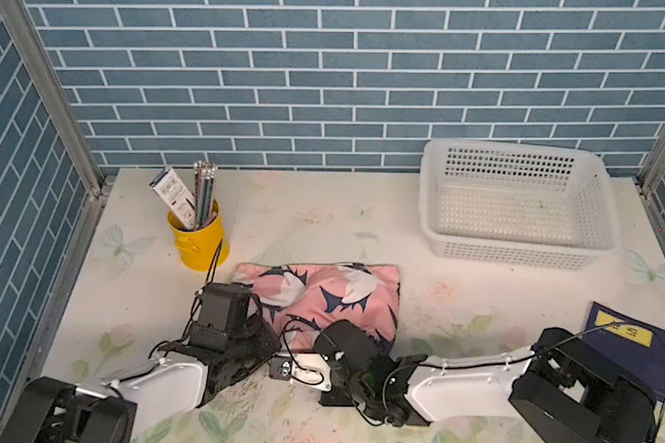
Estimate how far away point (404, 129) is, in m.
1.169
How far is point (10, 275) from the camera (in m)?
0.969
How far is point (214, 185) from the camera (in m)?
1.010
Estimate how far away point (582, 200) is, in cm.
114.5
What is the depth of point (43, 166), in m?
1.078
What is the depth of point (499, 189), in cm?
120.1
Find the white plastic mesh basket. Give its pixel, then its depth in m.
(505, 205), 1.190 m
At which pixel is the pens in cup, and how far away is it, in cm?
(203, 175), 99.6 cm
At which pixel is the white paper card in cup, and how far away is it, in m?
(165, 183), 0.985 m
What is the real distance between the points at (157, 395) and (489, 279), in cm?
67.5
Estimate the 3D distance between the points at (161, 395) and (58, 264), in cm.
68.9
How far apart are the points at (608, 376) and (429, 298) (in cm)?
51.9
